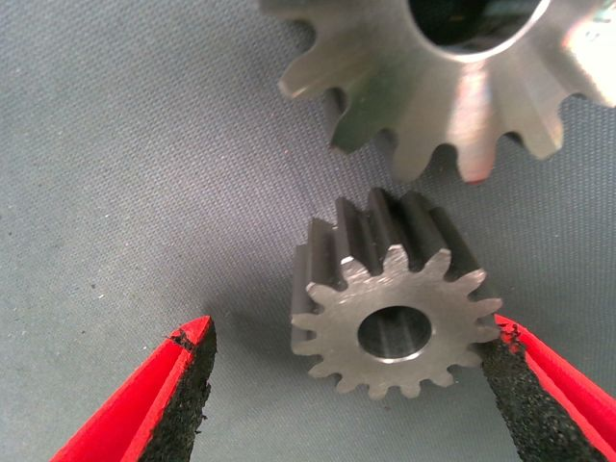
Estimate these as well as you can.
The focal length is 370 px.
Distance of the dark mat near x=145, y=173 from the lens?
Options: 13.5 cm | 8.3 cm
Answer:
8.3 cm
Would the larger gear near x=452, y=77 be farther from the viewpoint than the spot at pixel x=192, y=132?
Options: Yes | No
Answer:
No
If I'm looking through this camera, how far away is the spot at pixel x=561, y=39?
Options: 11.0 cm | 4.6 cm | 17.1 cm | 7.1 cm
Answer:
4.6 cm
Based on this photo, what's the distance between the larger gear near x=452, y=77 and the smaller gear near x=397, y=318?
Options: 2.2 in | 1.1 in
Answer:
2.2 in
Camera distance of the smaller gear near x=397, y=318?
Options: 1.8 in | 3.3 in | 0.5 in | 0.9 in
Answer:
3.3 in
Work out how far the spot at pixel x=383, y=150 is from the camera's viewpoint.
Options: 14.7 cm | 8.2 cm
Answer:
8.2 cm
